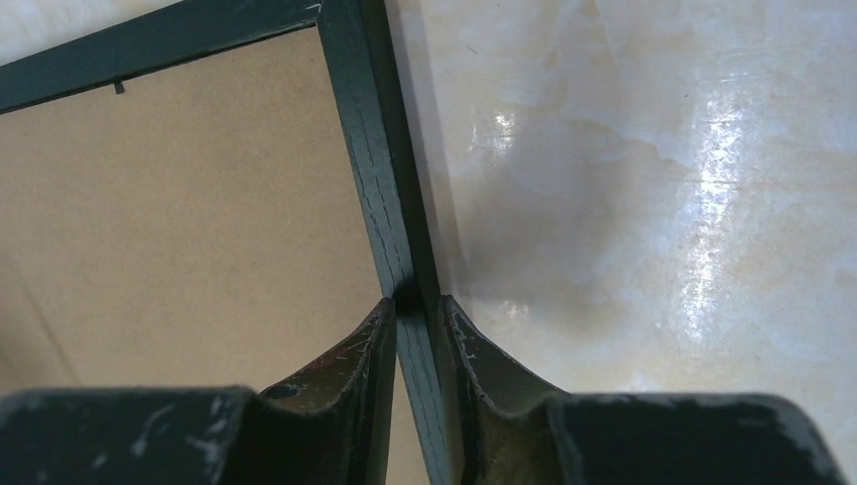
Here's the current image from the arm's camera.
> How far should I advance the hand so its fingertips are level with the cardboard seen at (182, 202)? Use a full sentence.
The axial distance from the jaws to the cardboard seen at (182, 202) is 2.2 inches.
